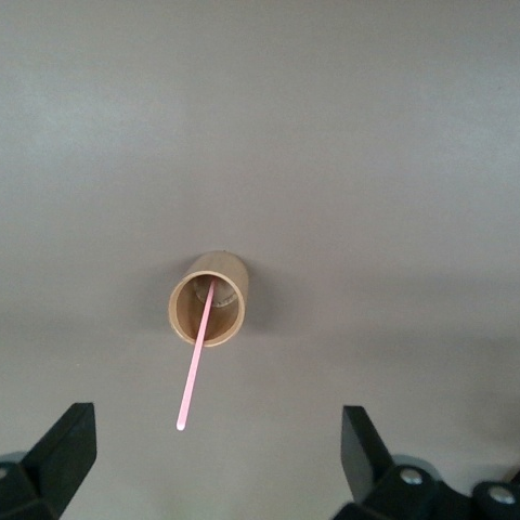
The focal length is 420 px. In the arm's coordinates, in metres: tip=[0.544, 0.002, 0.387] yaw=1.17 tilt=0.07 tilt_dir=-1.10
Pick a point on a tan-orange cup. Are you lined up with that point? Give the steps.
Tan-orange cup: pixel (228, 268)
Where the gripper would land: (252, 257)
Error right in the picture ~ -0.024 m
Error up in the picture ~ 0.002 m
Picture right, in the arm's axes = (cos(yaw), sin(yaw)) = (cos(1.17), sin(1.17)) = (0.390, 0.921)
Picture up, in the arm's axes = (-sin(yaw), cos(yaw)) = (-0.921, 0.390)
Move = error right * picture right + error up * picture up = -0.024 * (0.390, 0.921) + 0.002 * (-0.921, 0.390) = (-0.011, -0.021) m
Target = tip + move = (0.544, 0.002) + (-0.011, -0.021) = (0.533, -0.019) m
Distance to move = sqrt((-0.011)**2 + (-0.021)**2) = 0.024 m
Lined up (within 0.02 m)? 0.024 >= 0.02, so no
